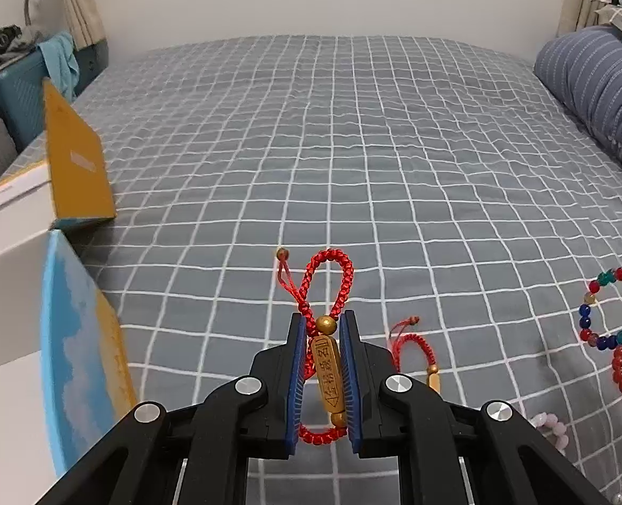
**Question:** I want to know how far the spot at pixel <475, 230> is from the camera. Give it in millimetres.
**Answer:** approximately 341 millimetres

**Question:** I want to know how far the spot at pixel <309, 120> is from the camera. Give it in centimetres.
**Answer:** approximately 55 centimetres

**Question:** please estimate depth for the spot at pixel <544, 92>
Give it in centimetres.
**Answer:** approximately 68 centimetres

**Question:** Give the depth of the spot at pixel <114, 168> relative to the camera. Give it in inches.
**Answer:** approximately 19 inches

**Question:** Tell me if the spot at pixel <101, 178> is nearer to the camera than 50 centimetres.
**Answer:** yes

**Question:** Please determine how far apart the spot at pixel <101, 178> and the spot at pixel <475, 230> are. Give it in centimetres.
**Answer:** approximately 46 centimetres

